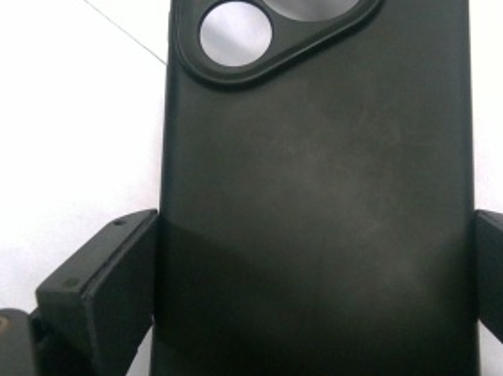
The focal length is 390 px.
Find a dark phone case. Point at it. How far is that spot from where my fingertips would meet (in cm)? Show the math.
Where the fingertips would meet: at (307, 235), depth ≈ 11.2 cm
Dark phone case: at (315, 333), depth ≈ 7.9 cm
Forward = object depth − fingertip depth = 7.9 − 11.2 = -3.3 cm
Right of the fingertips ≈ -0.1 cm
Down from the fingertips ≈ 1.8 cm
Distance = √(forward² + right² + down²) = √((-3.3)² + (-0.1)² + 1.8²) = 3.8 cm
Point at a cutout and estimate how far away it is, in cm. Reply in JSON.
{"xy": [237, 27], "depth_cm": 12.2}
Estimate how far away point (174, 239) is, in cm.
8.1
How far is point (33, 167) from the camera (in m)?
0.128
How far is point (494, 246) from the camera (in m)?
0.079
